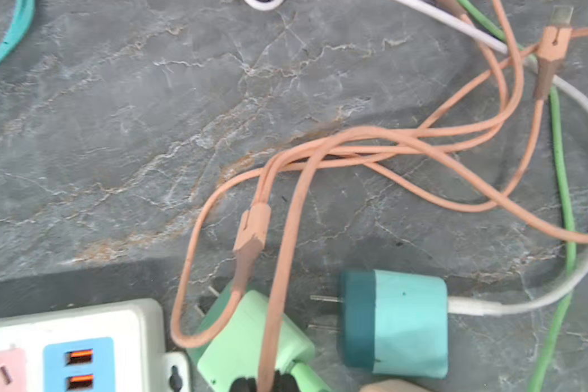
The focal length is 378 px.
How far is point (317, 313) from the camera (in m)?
0.194
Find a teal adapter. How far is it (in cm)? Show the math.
Position in the image: (398, 323)
Edge pixels: (339, 323), (448, 325)
Span in the image = √((448 - 339)² + (325 - 323)²) = 109 px
True span ≈ 4.7 cm
Distance from the camera = focal length · true span / span in the image = 378 · 4.7 / 109 = 16.3 cm
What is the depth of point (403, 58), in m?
0.216
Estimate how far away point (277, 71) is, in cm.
22.1
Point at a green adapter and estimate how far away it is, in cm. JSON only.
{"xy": [240, 340], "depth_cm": 16.6}
